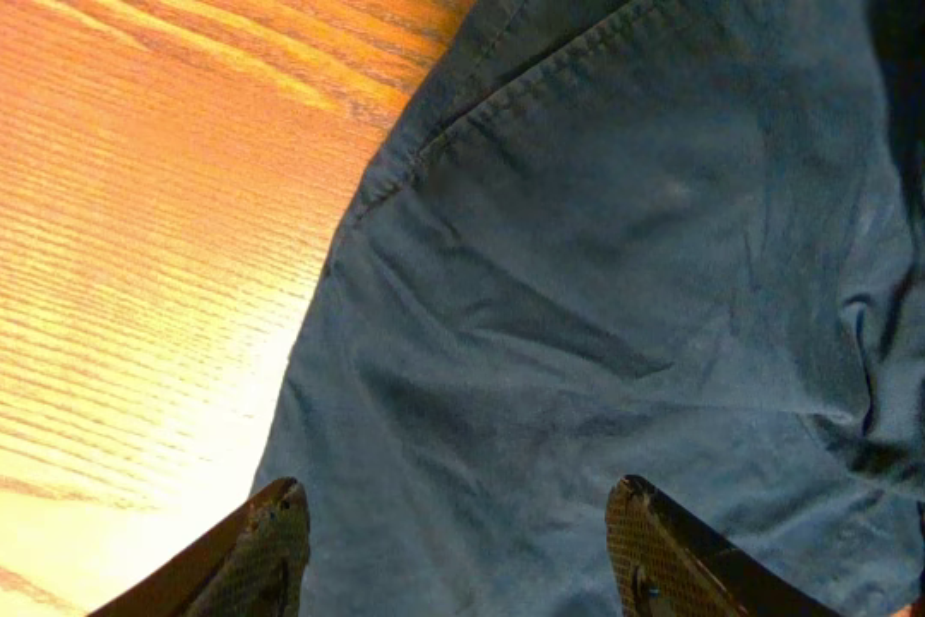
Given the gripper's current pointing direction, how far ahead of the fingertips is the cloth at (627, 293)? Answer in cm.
13.6
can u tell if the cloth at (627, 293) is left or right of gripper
right
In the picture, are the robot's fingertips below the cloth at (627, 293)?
yes
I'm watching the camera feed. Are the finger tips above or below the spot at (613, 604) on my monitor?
above
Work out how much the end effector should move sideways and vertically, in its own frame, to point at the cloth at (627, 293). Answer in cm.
right 6.9, down 2.2
